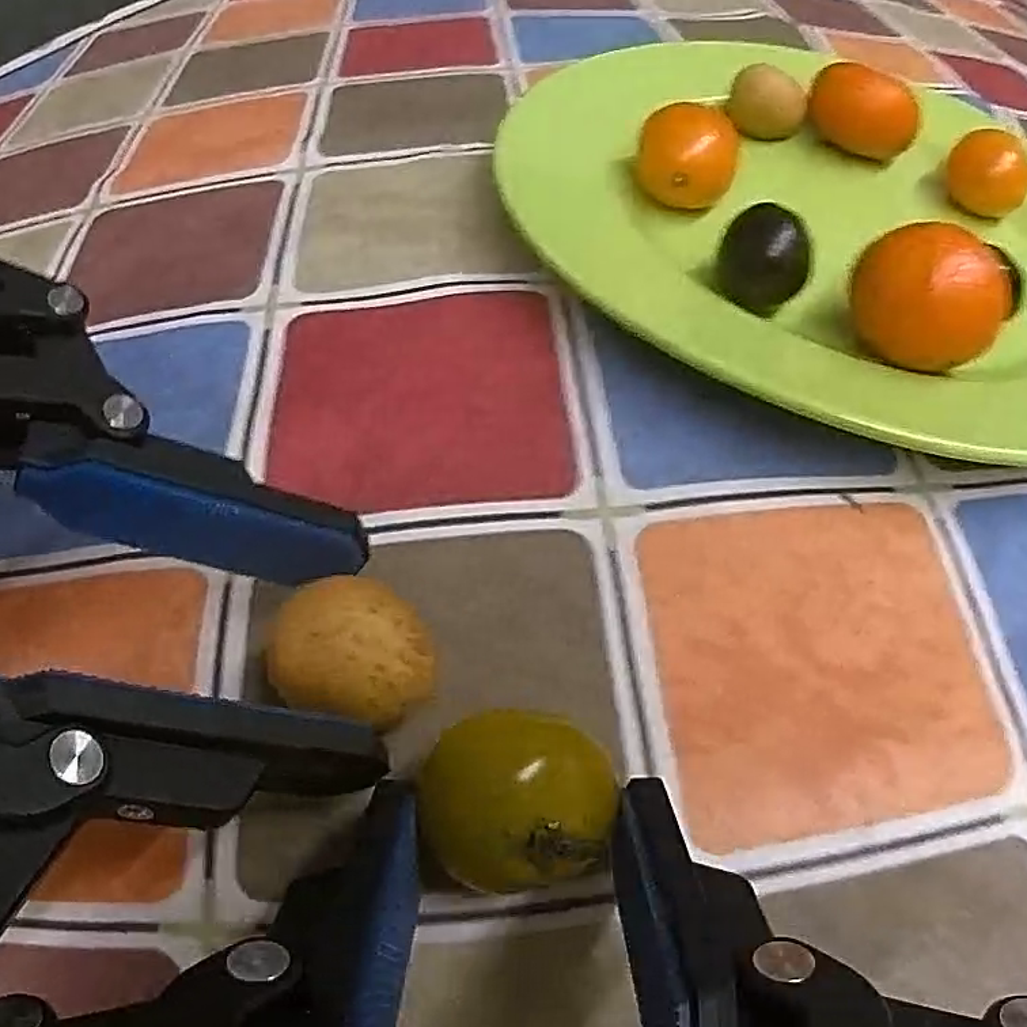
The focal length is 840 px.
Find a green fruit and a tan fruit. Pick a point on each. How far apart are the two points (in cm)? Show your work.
Green fruit: at (516, 796), depth ≈ 10.8 cm
Tan fruit: at (351, 650), depth ≈ 13.0 cm
Offset in the image plane ≈ 3.1 cm
Depth offset = 13.0 − 10.8 = 2.2 cm
Straight-line distance = √(offset in the image plane² + depth offset²) = √(3.1² + 2.2²) = 3.8 cm
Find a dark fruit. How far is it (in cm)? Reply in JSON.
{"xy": [765, 257], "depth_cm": 18.4}
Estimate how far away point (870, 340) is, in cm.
18.0
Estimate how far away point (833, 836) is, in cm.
13.4
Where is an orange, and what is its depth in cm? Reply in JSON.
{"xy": [931, 288], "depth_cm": 16.5}
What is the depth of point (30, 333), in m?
0.120
